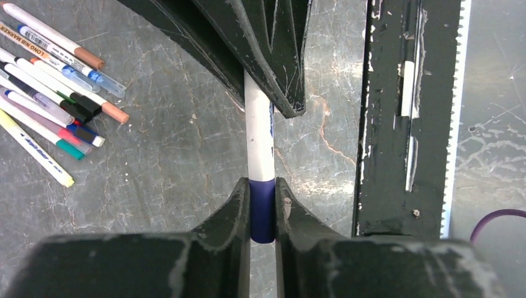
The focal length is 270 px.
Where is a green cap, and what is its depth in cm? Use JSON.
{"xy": [62, 144], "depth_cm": 31.4}
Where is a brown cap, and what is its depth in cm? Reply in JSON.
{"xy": [82, 54], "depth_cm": 30.7}
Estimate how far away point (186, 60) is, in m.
0.324
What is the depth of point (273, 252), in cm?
35.1
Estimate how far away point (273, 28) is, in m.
0.109
